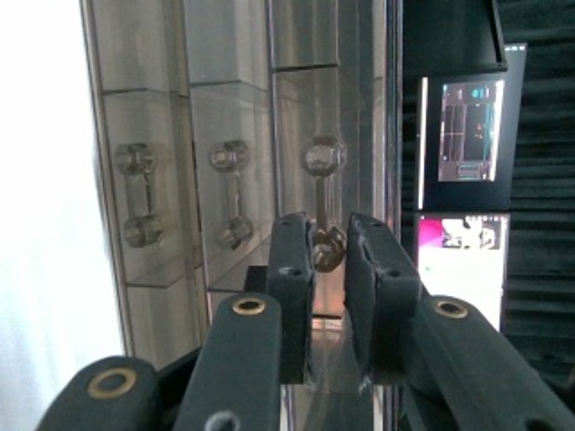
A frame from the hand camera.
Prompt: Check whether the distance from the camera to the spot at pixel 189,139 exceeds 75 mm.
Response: yes

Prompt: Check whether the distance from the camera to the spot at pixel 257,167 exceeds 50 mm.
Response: yes

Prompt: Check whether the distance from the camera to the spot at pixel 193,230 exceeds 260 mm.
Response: no

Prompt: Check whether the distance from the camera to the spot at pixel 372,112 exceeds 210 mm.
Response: no

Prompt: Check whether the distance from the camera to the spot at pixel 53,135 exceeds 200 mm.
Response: no

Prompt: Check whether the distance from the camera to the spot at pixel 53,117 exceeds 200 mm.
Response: no

